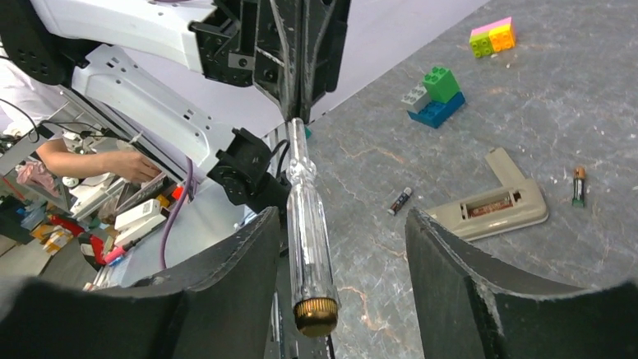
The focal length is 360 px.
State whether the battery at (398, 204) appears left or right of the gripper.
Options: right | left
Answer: right
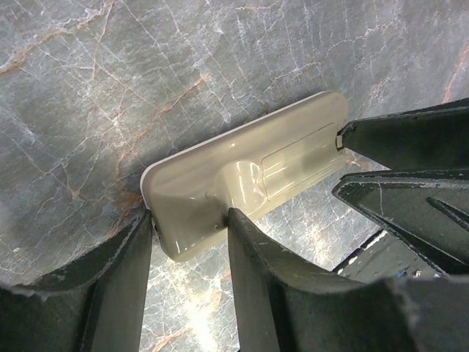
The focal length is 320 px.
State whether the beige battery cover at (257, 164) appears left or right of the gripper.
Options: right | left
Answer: right
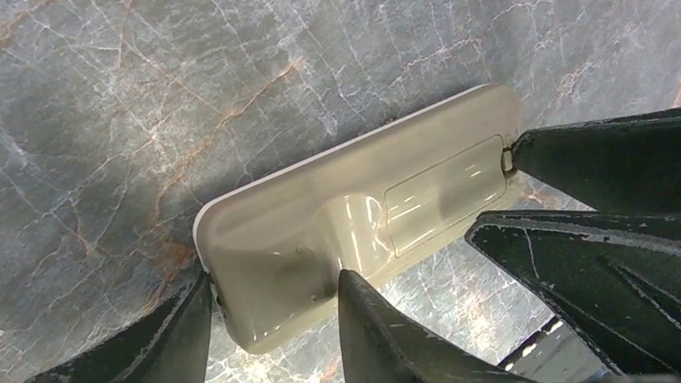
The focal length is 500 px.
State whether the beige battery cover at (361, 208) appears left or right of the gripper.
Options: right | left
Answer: right
